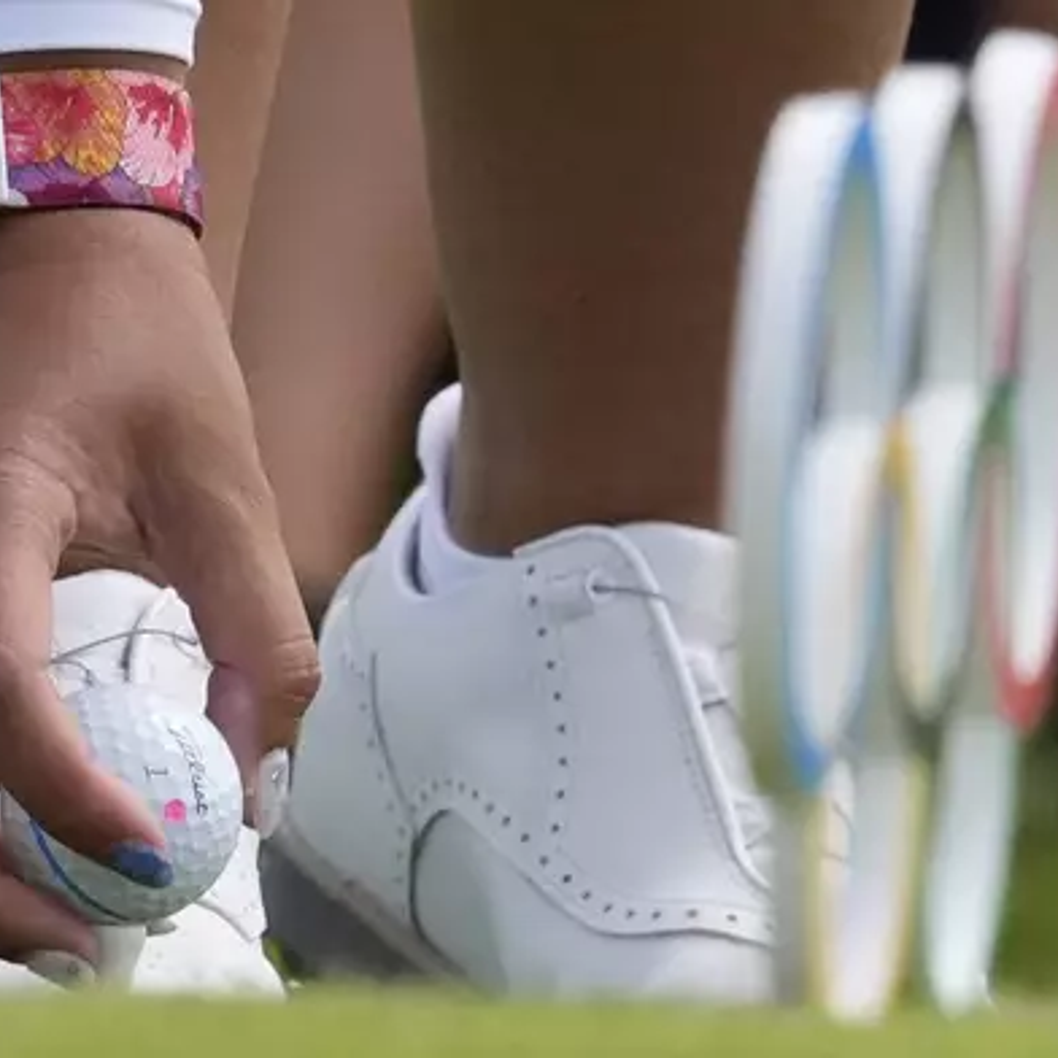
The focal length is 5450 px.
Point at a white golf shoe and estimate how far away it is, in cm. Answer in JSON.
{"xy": [527, 775], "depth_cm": 115.9}
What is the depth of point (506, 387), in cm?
118.7
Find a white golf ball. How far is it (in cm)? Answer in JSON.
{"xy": [165, 789], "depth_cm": 96.6}
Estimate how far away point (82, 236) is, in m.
0.983
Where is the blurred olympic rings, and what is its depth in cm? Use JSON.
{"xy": [905, 500], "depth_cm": 105.7}
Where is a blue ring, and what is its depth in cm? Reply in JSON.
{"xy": [875, 600], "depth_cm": 105.2}
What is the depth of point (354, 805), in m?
1.212
